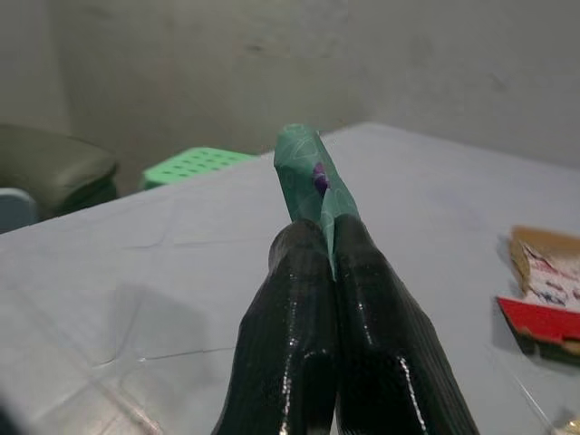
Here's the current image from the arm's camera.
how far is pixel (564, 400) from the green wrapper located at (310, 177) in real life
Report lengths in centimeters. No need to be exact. 21 cm
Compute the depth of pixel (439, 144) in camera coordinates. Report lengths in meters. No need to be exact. 0.81 m
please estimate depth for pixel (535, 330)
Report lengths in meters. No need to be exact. 0.24 m
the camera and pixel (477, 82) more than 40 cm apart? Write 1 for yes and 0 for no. 1
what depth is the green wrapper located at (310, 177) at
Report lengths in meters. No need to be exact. 0.12 m
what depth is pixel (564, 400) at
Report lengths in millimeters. 210 mm
